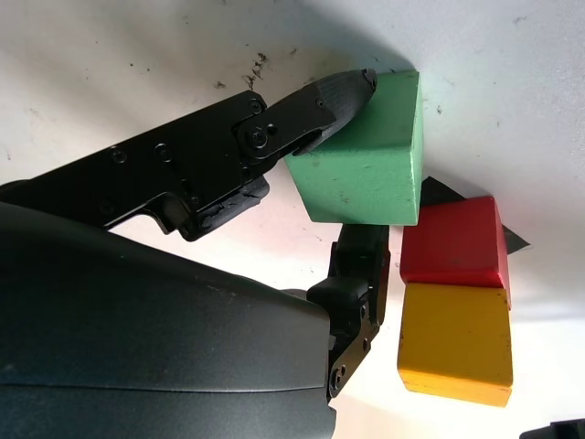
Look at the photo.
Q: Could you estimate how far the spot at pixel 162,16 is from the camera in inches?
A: 6.4
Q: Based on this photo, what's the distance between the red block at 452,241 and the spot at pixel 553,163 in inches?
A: 2.4
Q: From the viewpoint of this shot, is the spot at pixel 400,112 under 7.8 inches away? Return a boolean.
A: true
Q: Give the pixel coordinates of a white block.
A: not visible
